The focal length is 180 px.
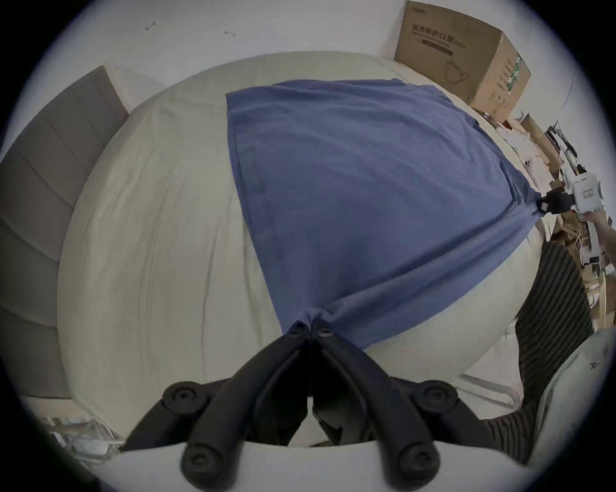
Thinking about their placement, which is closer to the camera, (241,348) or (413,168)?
(241,348)

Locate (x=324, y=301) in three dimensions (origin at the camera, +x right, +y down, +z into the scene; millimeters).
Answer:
(13, 44, 140)

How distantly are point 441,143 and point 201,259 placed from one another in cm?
37.8

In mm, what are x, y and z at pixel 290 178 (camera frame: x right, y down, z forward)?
(-19, -71, 182)

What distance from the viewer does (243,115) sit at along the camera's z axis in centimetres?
23.1

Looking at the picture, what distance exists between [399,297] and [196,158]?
0.951 feet

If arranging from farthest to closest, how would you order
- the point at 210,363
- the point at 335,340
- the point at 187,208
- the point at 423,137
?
the point at 423,137 → the point at 187,208 → the point at 210,363 → the point at 335,340

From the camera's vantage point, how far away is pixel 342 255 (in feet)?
0.506

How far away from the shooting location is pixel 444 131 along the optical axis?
231 millimetres

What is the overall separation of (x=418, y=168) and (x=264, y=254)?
214 mm

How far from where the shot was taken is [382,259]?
0.502 ft

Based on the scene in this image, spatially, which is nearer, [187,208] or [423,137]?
[187,208]

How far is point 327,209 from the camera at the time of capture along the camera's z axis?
0.169 m

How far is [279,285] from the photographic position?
14.6 centimetres

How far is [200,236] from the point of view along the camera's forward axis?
15.8cm

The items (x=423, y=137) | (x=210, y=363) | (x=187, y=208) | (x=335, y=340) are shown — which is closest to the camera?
(x=335, y=340)

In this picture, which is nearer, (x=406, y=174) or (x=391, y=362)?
(x=391, y=362)

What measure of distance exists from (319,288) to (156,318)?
16.2 centimetres

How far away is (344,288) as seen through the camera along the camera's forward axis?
0.144 m

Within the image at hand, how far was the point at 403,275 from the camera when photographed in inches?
5.62

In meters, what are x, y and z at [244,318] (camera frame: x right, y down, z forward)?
(-0.051, 0.058, 0.134)

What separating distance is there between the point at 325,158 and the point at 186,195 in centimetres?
16.8

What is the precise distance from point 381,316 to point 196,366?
0.165 metres
